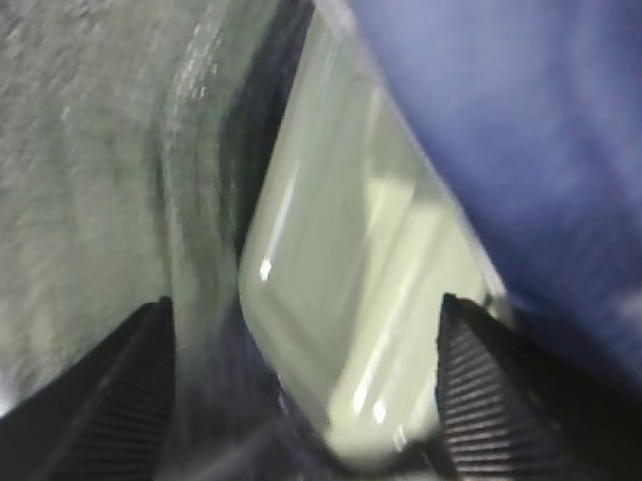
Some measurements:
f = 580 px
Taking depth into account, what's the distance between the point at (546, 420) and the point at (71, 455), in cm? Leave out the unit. 5.9
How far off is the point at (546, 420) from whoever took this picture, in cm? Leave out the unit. 7.7
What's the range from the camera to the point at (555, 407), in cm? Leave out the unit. 8.0
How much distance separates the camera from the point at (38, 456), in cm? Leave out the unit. 6.8
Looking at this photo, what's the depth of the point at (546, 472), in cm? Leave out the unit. 7.4
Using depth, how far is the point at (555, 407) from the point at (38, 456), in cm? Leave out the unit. 6.5
